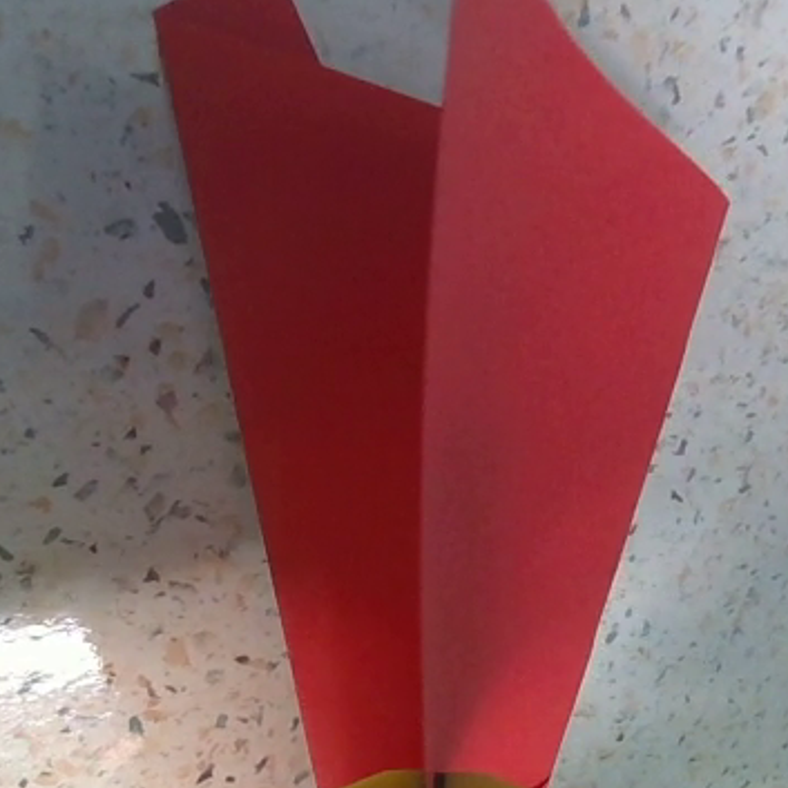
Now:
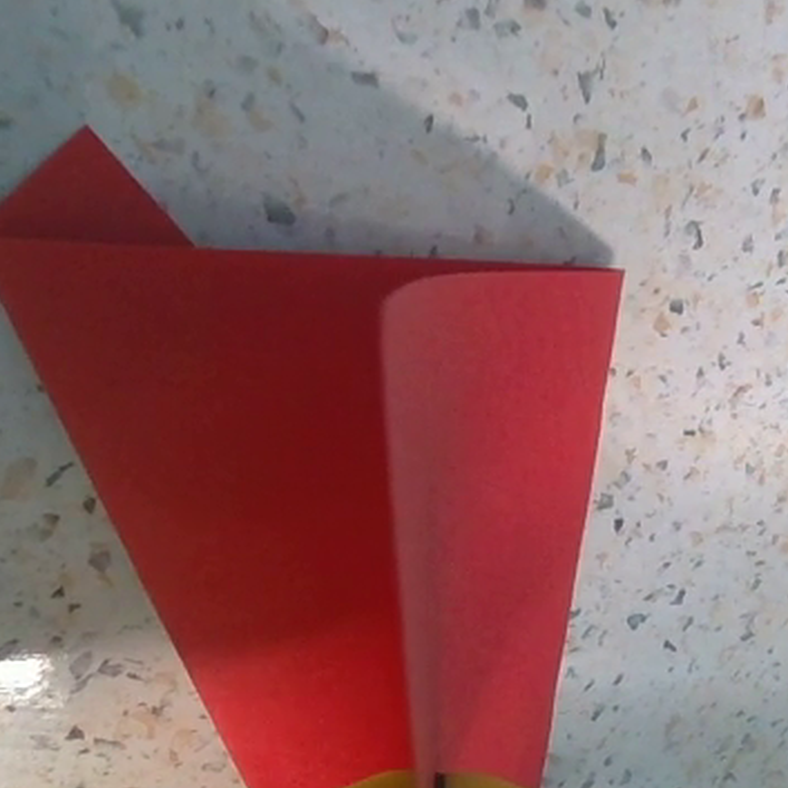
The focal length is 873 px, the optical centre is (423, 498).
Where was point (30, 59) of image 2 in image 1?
out of view
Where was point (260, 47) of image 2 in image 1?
out of view
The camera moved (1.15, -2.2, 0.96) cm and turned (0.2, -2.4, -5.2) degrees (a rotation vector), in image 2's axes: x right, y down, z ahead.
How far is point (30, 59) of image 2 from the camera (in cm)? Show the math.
Same point in image 1: out of view, so can't triangulate
Depth ~ 8.2 cm
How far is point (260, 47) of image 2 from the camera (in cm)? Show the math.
Same point in image 1: out of view, so can't triangulate
Depth ~ 9.1 cm
